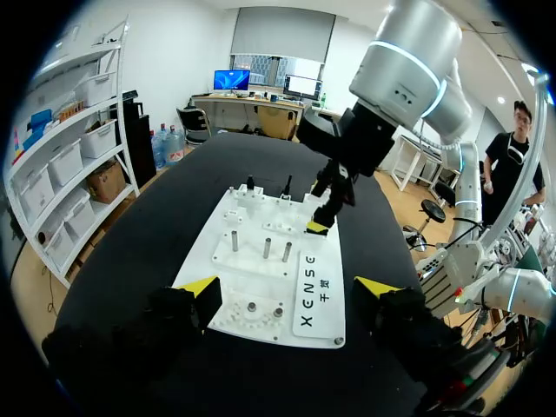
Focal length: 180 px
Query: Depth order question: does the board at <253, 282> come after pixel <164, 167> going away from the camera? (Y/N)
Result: N
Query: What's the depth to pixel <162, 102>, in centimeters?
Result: I'd say 153.2 centimeters.
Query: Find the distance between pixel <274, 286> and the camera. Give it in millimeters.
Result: Pixel <274, 286> sits about 248 millimeters away.
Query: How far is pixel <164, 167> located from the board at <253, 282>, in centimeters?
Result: approx 199.7 centimeters
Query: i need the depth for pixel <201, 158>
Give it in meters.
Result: That's 0.540 meters.
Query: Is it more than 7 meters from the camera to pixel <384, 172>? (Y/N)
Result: N
